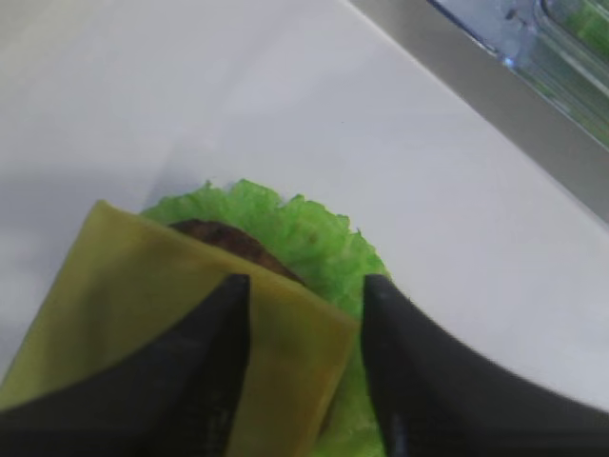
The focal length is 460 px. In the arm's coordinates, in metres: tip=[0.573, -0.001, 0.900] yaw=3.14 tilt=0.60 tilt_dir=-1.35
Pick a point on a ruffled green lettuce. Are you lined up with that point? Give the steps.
Ruffled green lettuce: at (314, 238)
Where the gripper would land if it went straight down: (313, 309)
Gap right in the picture ~ -0.002 m
Gap up in the picture ~ 0.024 m
Picture right, in the arm's axes = (cos(yaw), sin(yaw)) = (cos(3.14), sin(3.14)) = (-1.000, 0.002)
Picture up, in the arm's axes = (-sin(yaw), cos(yaw)) = (-0.002, -1.000)
Move = gap right * picture right + gap up * picture up = -0.002 * (-1.000, 0.002) + 0.024 * (-0.002, -1.000) = (0.002, -0.024) m
Goal = tip + move = (0.573, -0.001) + (0.002, -0.024) = (0.575, -0.025) m
Length of the move = sqrt(0.002**2 + (-0.024)**2) = 0.024 m
Lined up (within 0.02 m)? 0.024 >= 0.02, so no
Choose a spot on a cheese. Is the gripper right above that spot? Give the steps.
Cheese: at (171, 313)
Where the gripper would land if it went straight down: (313, 309)
Gap right in the picture ~ -0.043 m
Gap up in the picture ~ -0.001 m
Picture right, in the arm's axes = (cos(yaw), sin(yaw)) = (cos(3.14), sin(3.14)) = (-1.000, 0.002)
Picture up, in the arm's axes = (-sin(yaw), cos(yaw)) = (-0.002, -1.000)
Move = gap right * picture right + gap up * picture up = -0.043 * (-1.000, 0.002) + (-0.001) * (-0.002, -1.000) = (0.043, 0.001) m
Goal = tip + move = (0.573, -0.001) + (0.043, 0.001) = (0.616, 0.000) m
Length of the move = sqrt(0.043**2 + 0.001**2) = 0.043 m
Lined up (within 0.02 m)? 0.043 >= 0.02, so no
